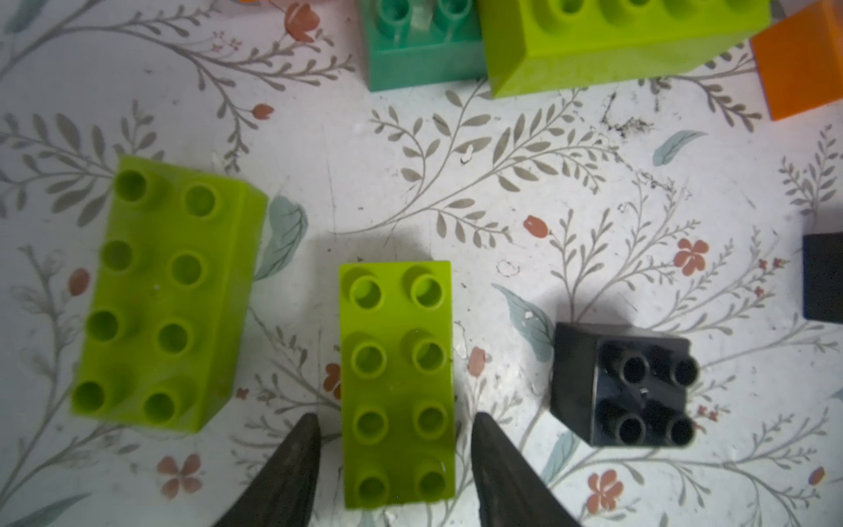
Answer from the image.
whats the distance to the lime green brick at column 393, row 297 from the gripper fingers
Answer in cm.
Approximately 4.4 cm.
